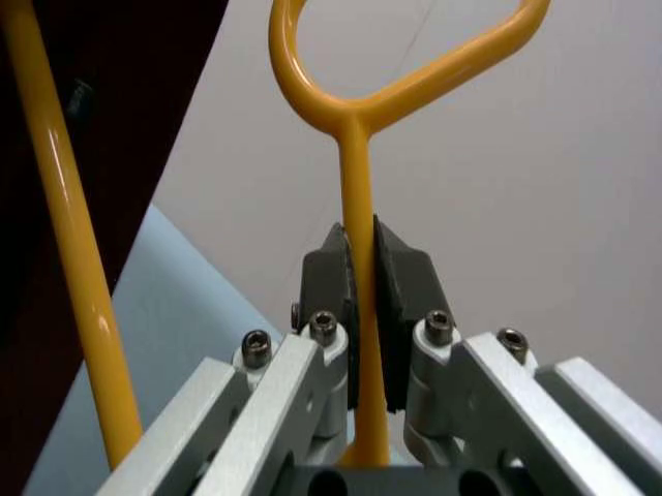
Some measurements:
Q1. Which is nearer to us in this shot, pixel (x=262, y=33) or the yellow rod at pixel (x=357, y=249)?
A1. the yellow rod at pixel (x=357, y=249)

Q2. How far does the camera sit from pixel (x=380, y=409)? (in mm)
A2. about 121 millimeters

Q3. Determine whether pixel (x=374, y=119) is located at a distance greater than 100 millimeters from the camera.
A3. yes

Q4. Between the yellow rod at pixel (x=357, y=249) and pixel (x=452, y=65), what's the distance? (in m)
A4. about 0.065 meters

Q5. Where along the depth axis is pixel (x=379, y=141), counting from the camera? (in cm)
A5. about 60.3 centimeters

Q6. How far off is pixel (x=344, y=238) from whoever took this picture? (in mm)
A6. about 124 millimeters

